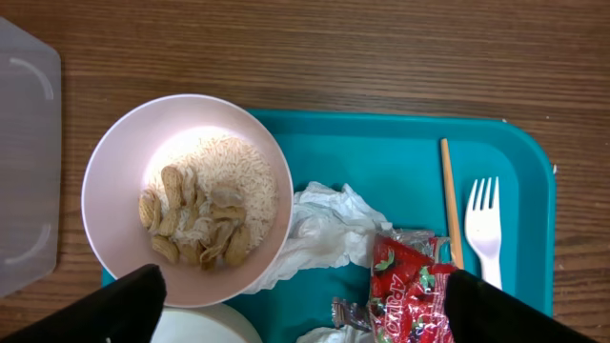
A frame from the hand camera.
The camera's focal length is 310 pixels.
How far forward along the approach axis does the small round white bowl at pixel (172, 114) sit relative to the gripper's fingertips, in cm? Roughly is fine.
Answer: 11 cm
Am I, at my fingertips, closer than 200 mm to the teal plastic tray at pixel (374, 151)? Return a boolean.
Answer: True
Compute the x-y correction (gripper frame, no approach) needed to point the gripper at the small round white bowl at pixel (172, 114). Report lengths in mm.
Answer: Left 81 mm, up 21 mm
